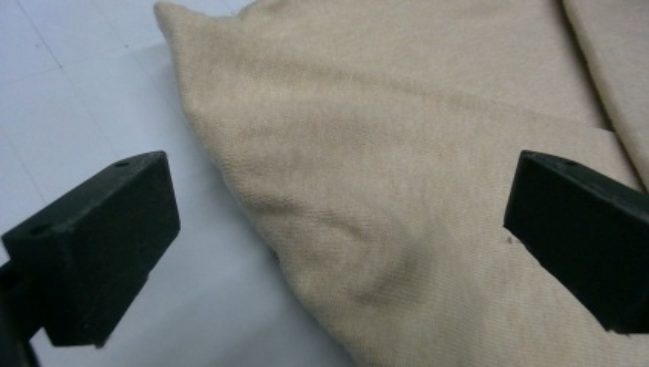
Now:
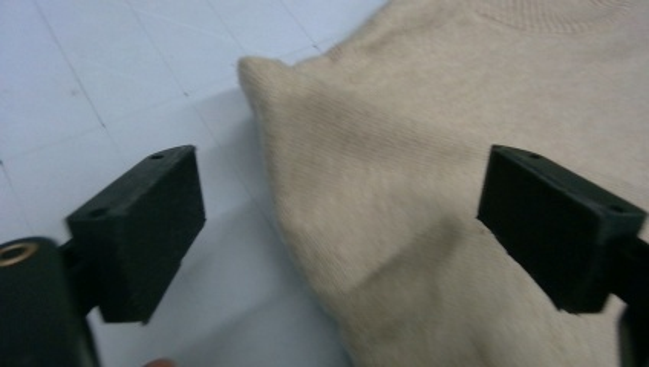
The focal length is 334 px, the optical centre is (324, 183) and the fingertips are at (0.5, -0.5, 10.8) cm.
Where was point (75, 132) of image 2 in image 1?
[38, 71]
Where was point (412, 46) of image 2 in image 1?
[307, 8]
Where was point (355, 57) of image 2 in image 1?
[258, 14]
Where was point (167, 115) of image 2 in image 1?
[112, 61]
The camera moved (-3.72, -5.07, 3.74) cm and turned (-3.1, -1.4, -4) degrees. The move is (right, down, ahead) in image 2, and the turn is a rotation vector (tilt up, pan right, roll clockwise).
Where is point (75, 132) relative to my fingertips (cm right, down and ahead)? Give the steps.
Same point in image 1: (38, 71)
Lens distortion: small
Corrected for the turn = (38, 71) rotated by (3.1, 1.4, 4) degrees = (55, 33)
Disparity in y = 33 - 132 = -99 px
Pixels from centre = 33 - 183 = -150 px
Depth = (focal length · move down - pixels from centre · move ahead) / disparity = (334 · (-5.07) - (-150) · 3.74) / (-99) = (-1693.38 - (-561)) / (-99) = -1132.38 / (-99) = 11.4 cm
Right of the camera = (x - centre x) · depth / focal length = (75 - 324) · 11.4 / 334 = -8.5 cm
Down from the camera = (y - centre y) · depth / focal length = (132 - 183) · 11.4 / 334 = -1.7 cm
Offset = (right, down, depth) - fingertips = (-8.5, -1.7, 11.4) - (0.5, -0.5, 10.8) = (-9.0, -1.2, 0.6) cm
Between the fingers? no
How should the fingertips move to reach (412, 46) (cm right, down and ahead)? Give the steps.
Same point in image 1: (307, 8)
Lens distortion: small
Corrected for the turn = (307, 8) rotated by (3.1, 1.4, 4) degrees = (328, -16)
Disparity in x = 328 - 412 = -84 px
Pixels from centre = 328 - 324 = 4 px
Depth = (focal length · move right - pixels from centre · move ahead) / disparity = (334 · (-3.72) - 4 · 3.74) / (-84) = (-1242.48 - 14.96) / (-84) = -1257.44 / (-84) = 15.0 cm
Right of the camera = (x - centre x) · depth / focal length = (412 - 324) · 15.0 / 334 = 4.0 cm
Down from the camera = (y - centre y) · depth / focal length = (46 - 183) · 15.0 / 334 = -6.2 cm
Offset = (right, down, depth) - fingertips = (4.0, -6.2, 15.0) - (0.5, -0.5, 10.8) = (3.5, -5.7, 4.2) cm
Between the fingers? no
